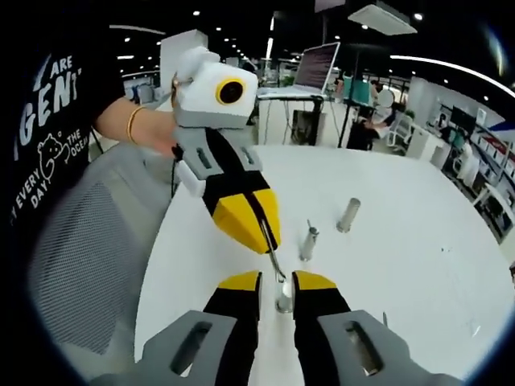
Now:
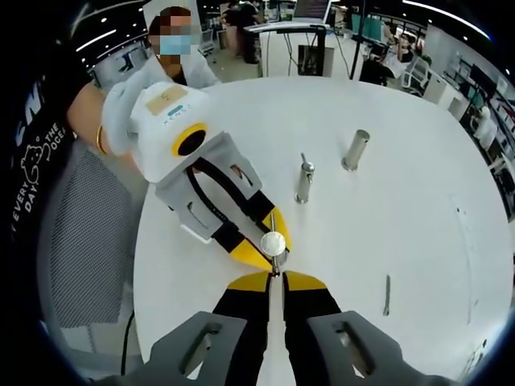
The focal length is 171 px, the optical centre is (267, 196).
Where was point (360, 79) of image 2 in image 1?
[348, 145]
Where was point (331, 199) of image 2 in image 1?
[330, 257]
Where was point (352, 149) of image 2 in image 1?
[346, 215]
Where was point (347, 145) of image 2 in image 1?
[341, 212]
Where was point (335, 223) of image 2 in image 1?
[335, 276]
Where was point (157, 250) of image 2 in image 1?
[167, 294]
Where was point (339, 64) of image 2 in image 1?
[330, 130]
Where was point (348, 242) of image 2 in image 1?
[346, 290]
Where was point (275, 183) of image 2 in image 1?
[282, 245]
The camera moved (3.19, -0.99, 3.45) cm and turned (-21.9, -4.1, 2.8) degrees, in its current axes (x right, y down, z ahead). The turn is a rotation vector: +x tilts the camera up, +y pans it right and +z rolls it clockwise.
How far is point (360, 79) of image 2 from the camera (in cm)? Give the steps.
Match in image 1: (348, 145)
Lens distortion: too large to triangulate
Estimated depth ≈ 150.6 cm
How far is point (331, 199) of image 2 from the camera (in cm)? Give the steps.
Match in image 1: (330, 257)
Lens distortion: too large to triangulate
Estimated depth ≈ 21.1 cm
